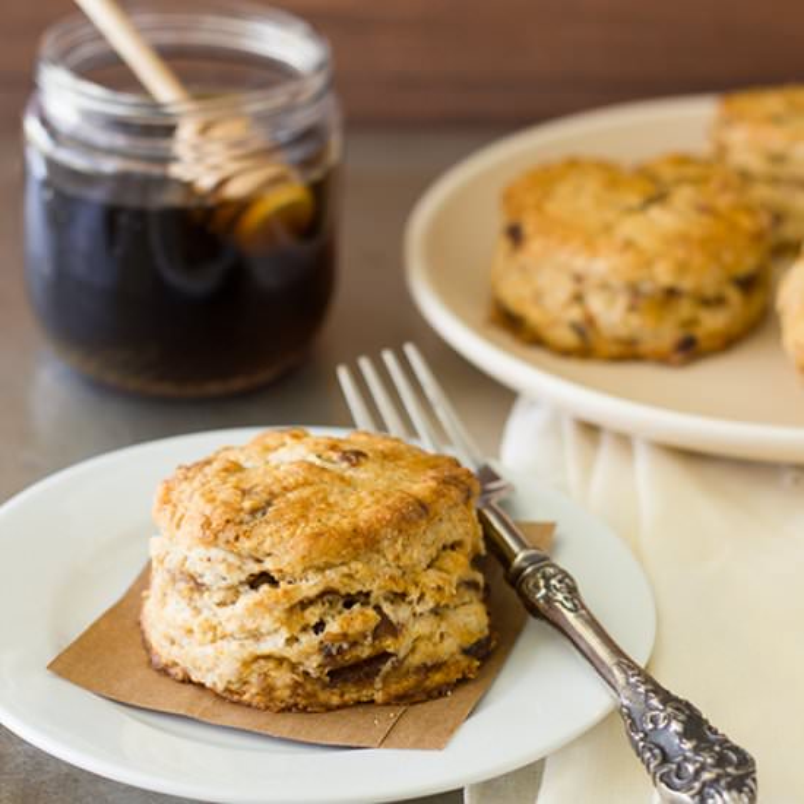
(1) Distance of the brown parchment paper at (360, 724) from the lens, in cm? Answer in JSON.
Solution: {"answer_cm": 43.7}
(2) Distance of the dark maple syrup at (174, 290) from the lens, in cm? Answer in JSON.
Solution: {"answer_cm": 55.7}
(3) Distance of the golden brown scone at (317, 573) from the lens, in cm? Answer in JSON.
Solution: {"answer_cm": 43.5}
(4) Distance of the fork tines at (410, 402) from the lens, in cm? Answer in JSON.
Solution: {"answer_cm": 52.9}
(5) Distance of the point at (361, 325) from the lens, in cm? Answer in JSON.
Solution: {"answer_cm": 63.9}
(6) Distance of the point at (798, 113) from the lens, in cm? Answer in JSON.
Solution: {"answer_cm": 67.0}
